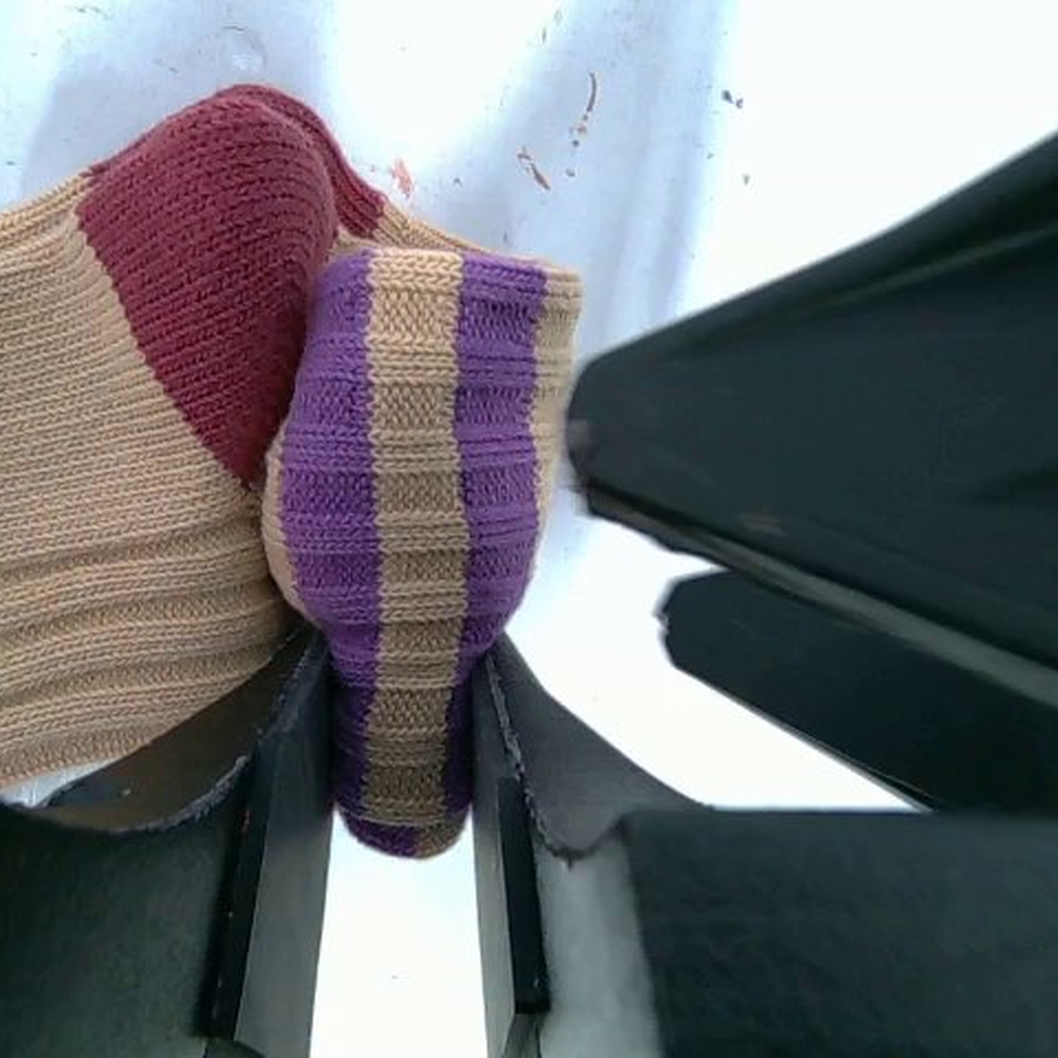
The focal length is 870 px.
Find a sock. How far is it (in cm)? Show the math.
Position in the image: (12, 419)
Edges: (38, 199), (38, 772)
Size in the image = 772 − 199 = 573 px
Physical size ≈ 8.0 cm
Distance = focal length × physical size / size in the image = 870 × 8.0 / 573 = 12.1 cm
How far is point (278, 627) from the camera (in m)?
0.136
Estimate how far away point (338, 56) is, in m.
0.135
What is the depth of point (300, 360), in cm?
11.4
